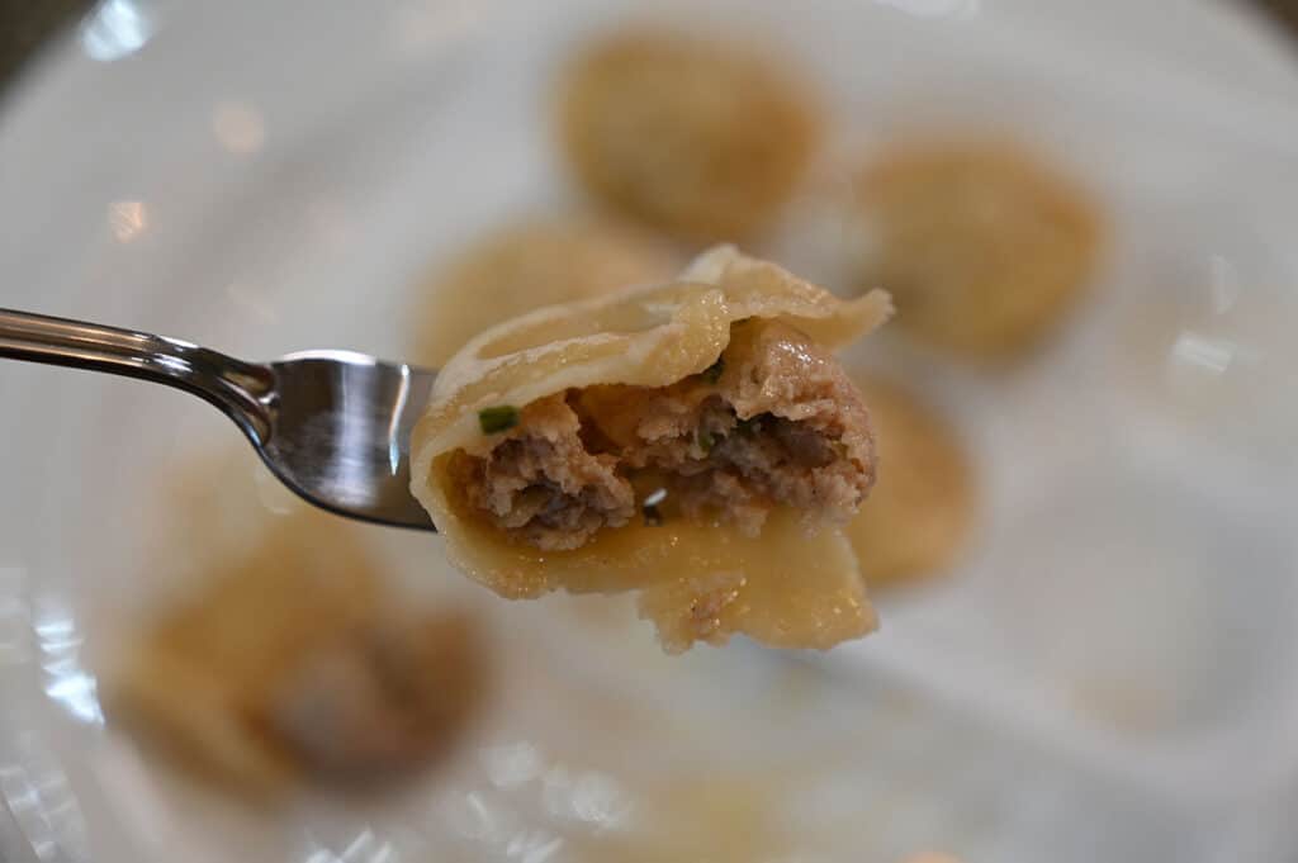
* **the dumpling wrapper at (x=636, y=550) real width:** 0.06 m
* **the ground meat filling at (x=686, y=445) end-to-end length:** 0.05 m
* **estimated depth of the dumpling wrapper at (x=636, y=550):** 0.17 m
